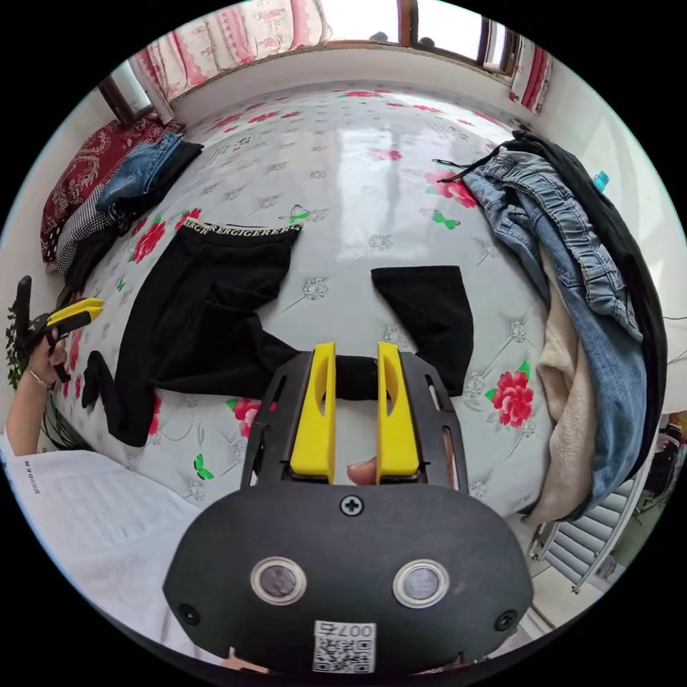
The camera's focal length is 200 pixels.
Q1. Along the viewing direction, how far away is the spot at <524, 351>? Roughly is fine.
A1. 34 centimeters.

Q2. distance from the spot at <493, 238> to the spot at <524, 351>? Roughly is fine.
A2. 30 centimeters.

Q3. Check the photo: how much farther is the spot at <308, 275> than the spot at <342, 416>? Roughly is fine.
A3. 6 centimeters.

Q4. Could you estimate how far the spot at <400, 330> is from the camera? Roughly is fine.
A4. 35 centimeters.

